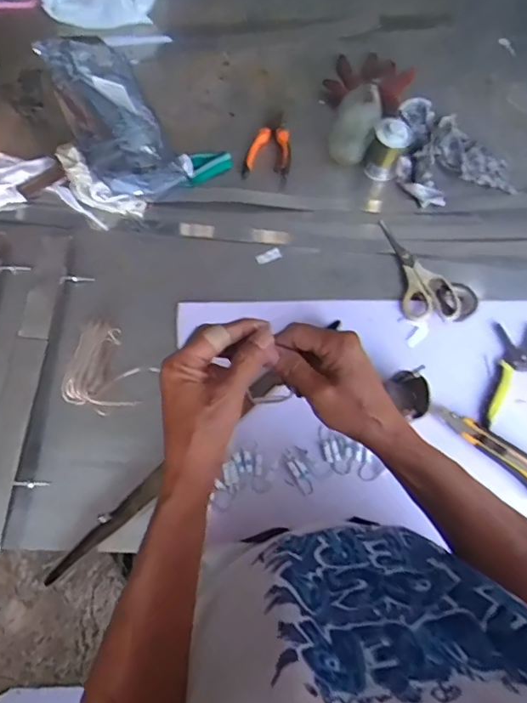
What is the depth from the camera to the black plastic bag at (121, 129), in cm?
81.6
